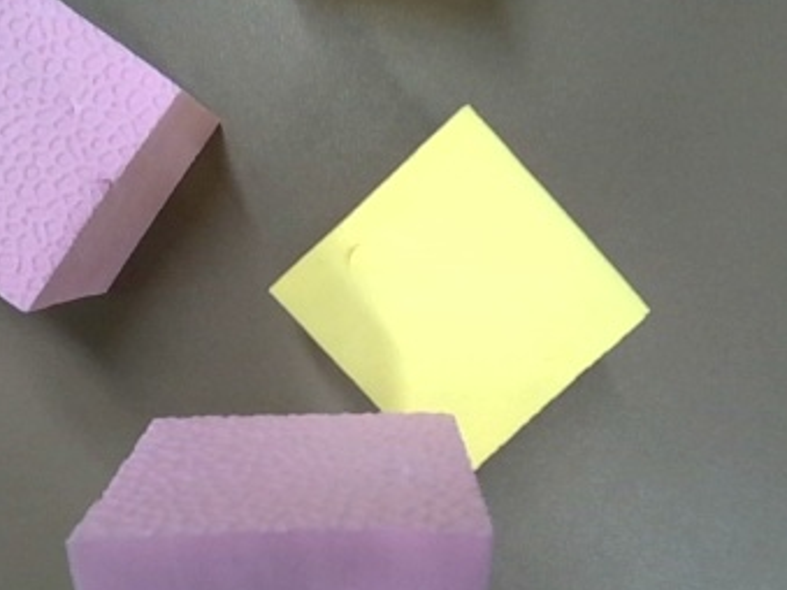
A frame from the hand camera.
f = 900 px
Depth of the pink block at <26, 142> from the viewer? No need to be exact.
0.19 m.
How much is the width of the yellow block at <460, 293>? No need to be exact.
0.06 m.
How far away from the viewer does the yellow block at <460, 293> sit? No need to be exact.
0.20 m.
